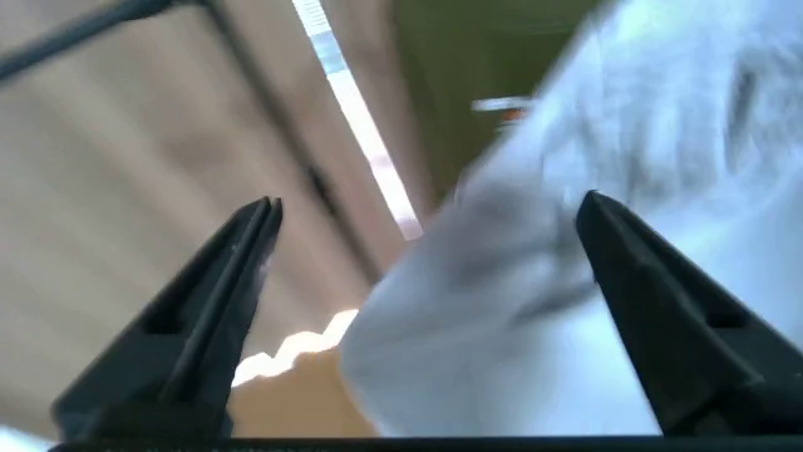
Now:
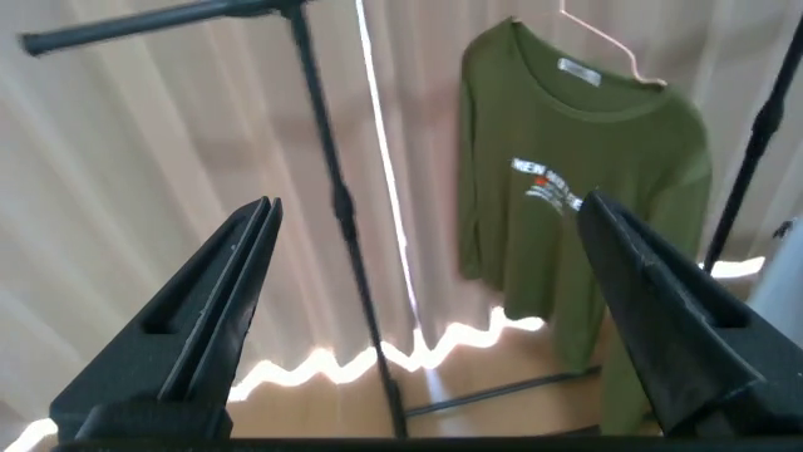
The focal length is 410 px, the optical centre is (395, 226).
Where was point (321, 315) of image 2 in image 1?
[331, 287]
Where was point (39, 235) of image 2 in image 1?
[39, 268]
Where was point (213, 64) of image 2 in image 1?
[154, 64]
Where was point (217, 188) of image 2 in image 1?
[196, 188]
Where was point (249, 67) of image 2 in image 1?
[191, 59]
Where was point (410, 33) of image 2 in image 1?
out of view
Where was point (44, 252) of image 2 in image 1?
[50, 283]
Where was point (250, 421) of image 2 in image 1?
[288, 394]
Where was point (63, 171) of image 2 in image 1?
[40, 203]
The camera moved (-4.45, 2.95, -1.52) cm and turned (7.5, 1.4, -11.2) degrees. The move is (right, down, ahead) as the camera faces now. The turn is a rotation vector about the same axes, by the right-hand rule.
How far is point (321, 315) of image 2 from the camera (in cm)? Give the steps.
Same point in image 1: (331, 287)
Lens distortion: small
Corrected for the turn = (331, 287) rotated by (-7.5, -1.4, 11.2) degrees = (303, 328)
Parallax in x = 303 - 321 = -18 px
Pixels from centre = 303 - 395 = -92 px
Depth = (focal length * move right - pixels from centre * move ahead) / parallax = (410 * (-4.45) - (-92) * (-1.52)) / (-18) = (-1824.5 - 139.84) / (-18) = -1964.34 / (-18) = 109.1 cm
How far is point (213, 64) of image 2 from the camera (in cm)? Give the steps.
Same point in image 1: (154, 64)
Lens distortion: small
Corrected for the turn = (154, 64) rotated by (-7.5, -1.4, 11.2) degrees = (182, 79)
Parallax in x = 182 - 213 = -31 px
Pixels from centre = 182 - 395 = -213 px
Depth = (focal length * move right - pixels from centre * move ahead) / parallax = (410 * (-4.45) - (-213) * (-1.52)) / (-31) = (-1824.5 - 323.76) / (-31) = -2148.26 / (-31) = 69.3 cm
